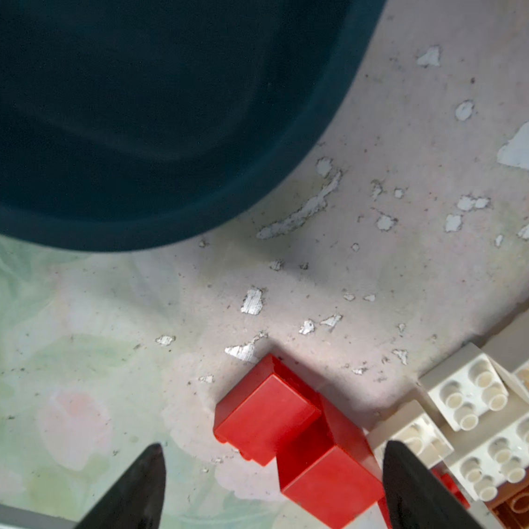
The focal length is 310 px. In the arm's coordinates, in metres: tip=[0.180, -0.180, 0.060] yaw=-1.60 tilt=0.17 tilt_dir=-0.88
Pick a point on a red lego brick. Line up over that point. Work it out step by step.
Red lego brick: at (267, 409)
Going straight down, the gripper lands at: (254, 350)
Gap right in the image ~ 0.004 m
Gap up in the image ~ -0.018 m
Image right, in the arm's axes = (cos(yaw), sin(yaw)) = (cos(-1.60), sin(-1.60)) = (-0.029, -1.000)
Image up, in the arm's axes = (-sin(yaw), cos(yaw)) = (1.000, -0.029)
Move = gap right * image right + gap up * image up = 0.004 * (-0.029, -1.000) + (-0.018) * (1.000, -0.029) = (-0.018, -0.003) m
New position = tip + move = (0.180, -0.180) + (-0.018, -0.003) = (0.162, -0.183) m
Length of the move = sqrt((-0.018)**2 + (-0.003)**2) = 0.018 m
Lined up to begin with (within 0.02 m)? 0.018 < 0.02, so yes
